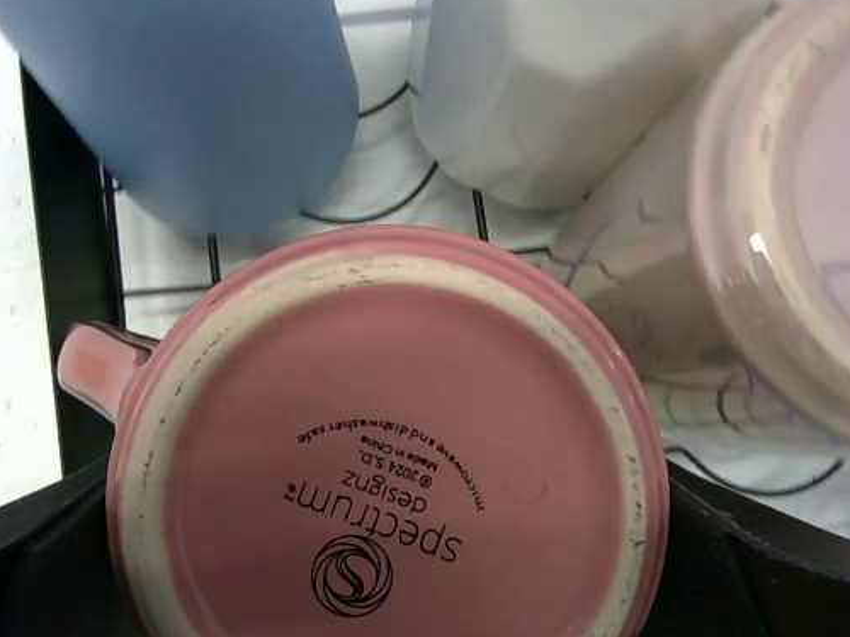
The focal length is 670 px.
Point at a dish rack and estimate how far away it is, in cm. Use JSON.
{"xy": [62, 240], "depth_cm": 18.5}
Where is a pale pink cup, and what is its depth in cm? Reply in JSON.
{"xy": [820, 206], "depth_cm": 10.0}
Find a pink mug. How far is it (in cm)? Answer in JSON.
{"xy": [386, 495], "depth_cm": 9.3}
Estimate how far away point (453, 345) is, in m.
0.091
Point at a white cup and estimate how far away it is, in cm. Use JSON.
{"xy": [582, 53], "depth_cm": 13.5}
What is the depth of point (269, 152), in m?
0.175
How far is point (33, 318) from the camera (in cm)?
24.3
